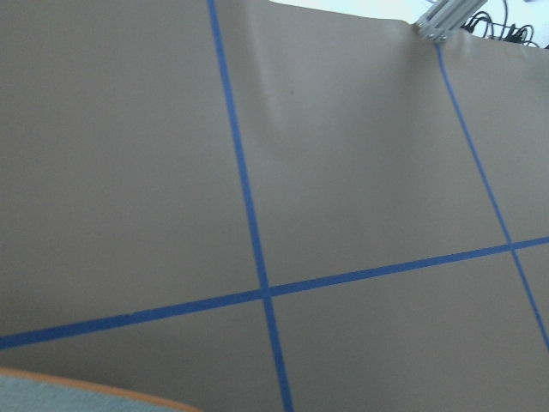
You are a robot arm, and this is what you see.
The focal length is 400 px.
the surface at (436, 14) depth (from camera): 26 in.
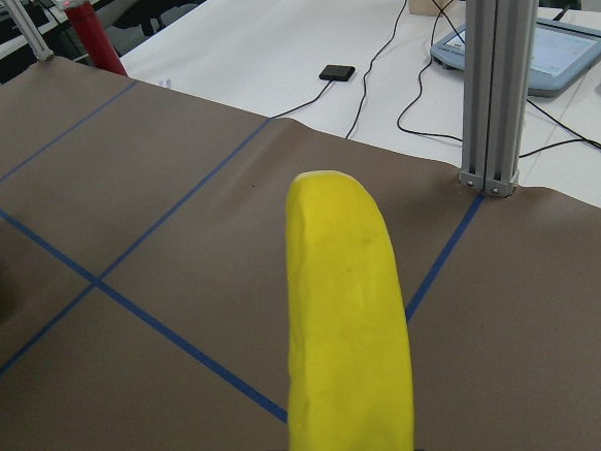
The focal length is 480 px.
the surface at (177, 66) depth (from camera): 52 in.
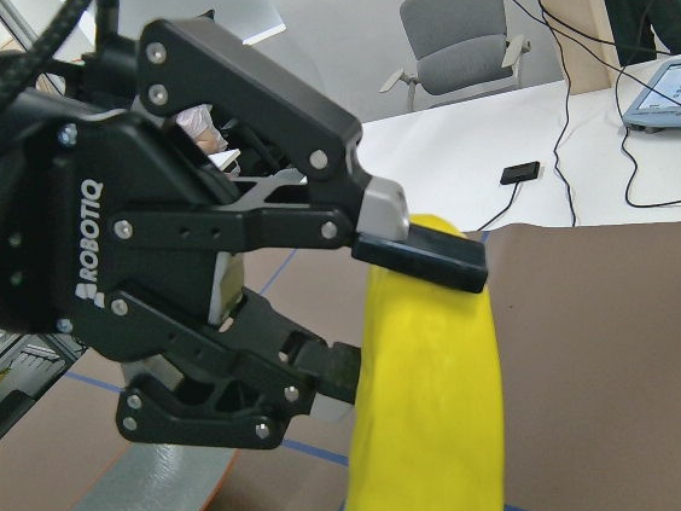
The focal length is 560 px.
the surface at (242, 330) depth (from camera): 7 in.
